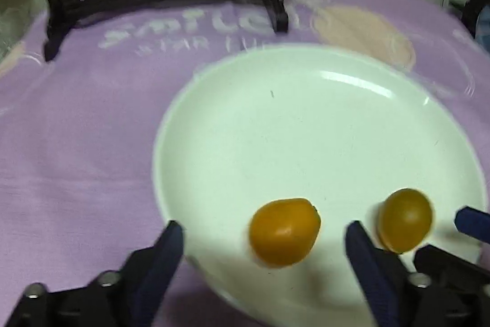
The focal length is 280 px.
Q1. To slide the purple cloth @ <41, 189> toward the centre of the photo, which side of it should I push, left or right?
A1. left

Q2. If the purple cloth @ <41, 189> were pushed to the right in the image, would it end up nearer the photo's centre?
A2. yes

